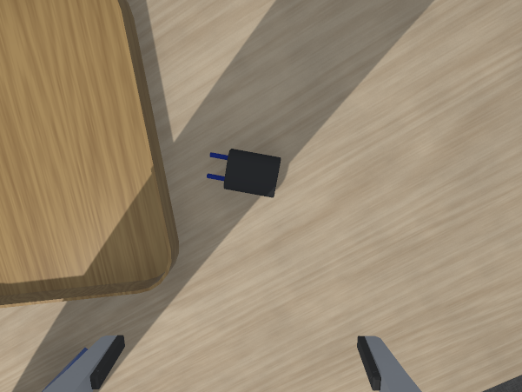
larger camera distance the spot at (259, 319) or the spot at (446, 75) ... the spot at (259, 319)
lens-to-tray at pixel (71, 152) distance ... 33.0 cm
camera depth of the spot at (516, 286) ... 33.8 cm
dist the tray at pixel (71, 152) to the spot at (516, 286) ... 43.6 cm
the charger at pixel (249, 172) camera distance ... 30.4 cm
